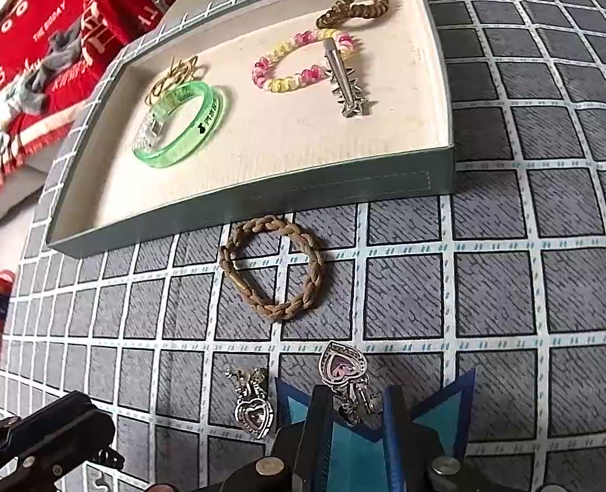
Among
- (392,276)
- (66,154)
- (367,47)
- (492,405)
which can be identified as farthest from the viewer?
(66,154)

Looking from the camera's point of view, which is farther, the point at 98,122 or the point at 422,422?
the point at 98,122

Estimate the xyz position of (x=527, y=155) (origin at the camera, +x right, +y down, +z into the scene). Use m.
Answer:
(0.108, -0.050, 0.150)

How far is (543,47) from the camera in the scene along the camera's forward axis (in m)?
0.173

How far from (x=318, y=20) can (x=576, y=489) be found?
32.2 cm

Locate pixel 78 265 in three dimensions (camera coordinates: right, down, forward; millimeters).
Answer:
(-193, 7, 265)

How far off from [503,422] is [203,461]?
145 millimetres

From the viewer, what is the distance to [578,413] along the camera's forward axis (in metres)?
0.100

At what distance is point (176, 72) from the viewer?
302mm

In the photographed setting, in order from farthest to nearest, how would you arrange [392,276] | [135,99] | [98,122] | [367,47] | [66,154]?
[66,154] → [135,99] → [98,122] → [367,47] → [392,276]

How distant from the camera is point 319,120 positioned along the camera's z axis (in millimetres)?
204

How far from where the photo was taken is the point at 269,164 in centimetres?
20.6

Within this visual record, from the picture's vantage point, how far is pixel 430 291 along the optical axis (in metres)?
0.145

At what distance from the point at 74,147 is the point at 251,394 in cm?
39.2

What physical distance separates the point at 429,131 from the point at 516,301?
9.8 centimetres

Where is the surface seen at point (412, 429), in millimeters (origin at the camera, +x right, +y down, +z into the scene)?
(28, 48, 82)

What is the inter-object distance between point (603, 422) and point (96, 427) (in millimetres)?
223

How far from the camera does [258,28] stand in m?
0.288

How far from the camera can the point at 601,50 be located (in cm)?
15.7

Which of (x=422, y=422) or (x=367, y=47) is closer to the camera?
(x=422, y=422)

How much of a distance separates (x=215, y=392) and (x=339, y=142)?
5.75 inches

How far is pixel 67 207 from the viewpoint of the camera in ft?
0.855
